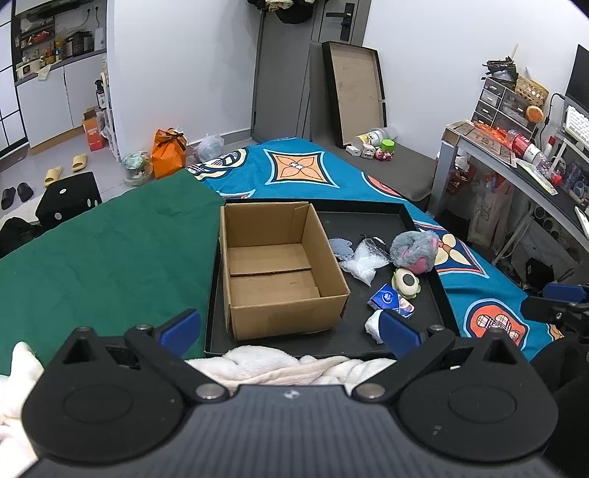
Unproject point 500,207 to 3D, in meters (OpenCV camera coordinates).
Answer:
(0.671, -0.121, 0.676)

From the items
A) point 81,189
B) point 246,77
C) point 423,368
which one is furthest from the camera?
point 246,77

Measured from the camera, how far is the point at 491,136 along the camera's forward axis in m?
0.578

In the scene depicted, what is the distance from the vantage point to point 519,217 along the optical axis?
2.269ft

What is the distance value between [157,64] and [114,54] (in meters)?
0.255

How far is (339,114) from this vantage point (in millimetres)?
830

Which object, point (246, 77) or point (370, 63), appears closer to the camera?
point (370, 63)

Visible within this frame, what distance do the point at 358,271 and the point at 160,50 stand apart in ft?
4.651

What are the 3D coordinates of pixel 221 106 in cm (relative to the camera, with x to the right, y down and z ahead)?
(-41.2, -84.6, 147.8)

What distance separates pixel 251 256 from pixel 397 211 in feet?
1.120

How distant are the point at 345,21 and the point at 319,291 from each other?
1.165m

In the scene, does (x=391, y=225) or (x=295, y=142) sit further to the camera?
(x=295, y=142)

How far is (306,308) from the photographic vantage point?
309mm

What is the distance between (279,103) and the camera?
145.2 centimetres

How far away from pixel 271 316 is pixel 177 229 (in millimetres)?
296

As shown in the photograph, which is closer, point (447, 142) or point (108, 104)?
point (447, 142)

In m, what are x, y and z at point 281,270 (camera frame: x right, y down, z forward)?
(-0.014, 0.040, 0.435)

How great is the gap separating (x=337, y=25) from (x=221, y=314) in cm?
126.5

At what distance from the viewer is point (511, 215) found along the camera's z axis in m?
0.698

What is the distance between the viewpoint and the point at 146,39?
930 millimetres

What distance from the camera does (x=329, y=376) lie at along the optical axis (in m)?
0.295

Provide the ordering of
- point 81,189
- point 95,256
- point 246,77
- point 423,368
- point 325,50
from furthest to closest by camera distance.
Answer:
1. point 246,77
2. point 81,189
3. point 325,50
4. point 95,256
5. point 423,368

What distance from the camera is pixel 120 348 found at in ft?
0.251
